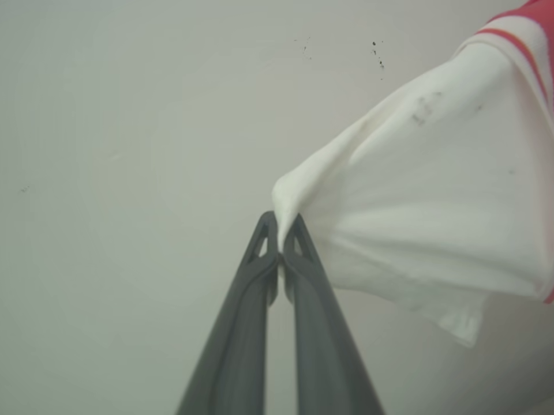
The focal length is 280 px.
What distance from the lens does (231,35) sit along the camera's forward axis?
0.35 metres

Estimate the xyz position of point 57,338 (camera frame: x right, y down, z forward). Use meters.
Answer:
(-0.351, 0.211, 0.462)

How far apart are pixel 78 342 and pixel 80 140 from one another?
319 mm

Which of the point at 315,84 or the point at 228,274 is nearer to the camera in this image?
the point at 315,84

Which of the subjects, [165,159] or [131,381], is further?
[131,381]

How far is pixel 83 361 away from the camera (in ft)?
1.54

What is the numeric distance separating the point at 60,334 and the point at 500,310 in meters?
0.69

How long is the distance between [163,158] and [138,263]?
0.16 metres

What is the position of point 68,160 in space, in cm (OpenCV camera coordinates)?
(-29.0, -6.6, 40.0)

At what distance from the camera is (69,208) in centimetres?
41.5

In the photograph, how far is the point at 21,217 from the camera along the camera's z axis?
16.52 inches

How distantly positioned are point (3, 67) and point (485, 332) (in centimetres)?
75.3

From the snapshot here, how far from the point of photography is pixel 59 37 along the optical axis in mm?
340

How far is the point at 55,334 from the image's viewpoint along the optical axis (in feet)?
1.51

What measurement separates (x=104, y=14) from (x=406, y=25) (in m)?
0.38

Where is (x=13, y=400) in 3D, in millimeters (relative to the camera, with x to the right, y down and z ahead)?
(-465, 342, 496)

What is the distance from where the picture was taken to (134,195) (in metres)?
0.41

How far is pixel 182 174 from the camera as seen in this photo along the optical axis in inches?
15.53

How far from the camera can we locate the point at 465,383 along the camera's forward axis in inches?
17.03

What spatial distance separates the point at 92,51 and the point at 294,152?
28.9 cm

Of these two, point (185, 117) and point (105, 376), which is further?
point (105, 376)
